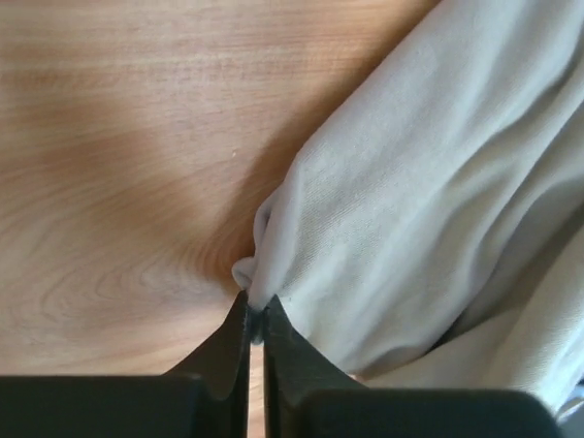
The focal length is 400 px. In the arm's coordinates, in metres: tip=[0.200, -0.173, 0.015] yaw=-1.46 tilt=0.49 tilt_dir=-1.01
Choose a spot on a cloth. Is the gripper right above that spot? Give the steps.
Cloth: at (420, 231)
Going straight down, the gripper lands at: (247, 290)
Error right in the image ~ 0.065 m
Error up in the image ~ 0.020 m
Image right, in the arm's axes = (cos(yaw), sin(yaw)) = (cos(-1.46), sin(-1.46)) = (0.111, -0.994)
Image up, in the arm's axes = (-sin(yaw), cos(yaw)) = (0.994, 0.111)
Move = error right * image right + error up * image up = 0.065 * (0.111, -0.994) + 0.020 * (0.994, 0.111) = (0.027, -0.062) m
Target = tip + move = (0.200, -0.173) + (0.027, -0.062) = (0.227, -0.235) m
Distance to move = sqrt(0.027**2 + (-0.062)**2) = 0.068 m
Lined up (within 0.02 m)? 0.068 >= 0.02, so no
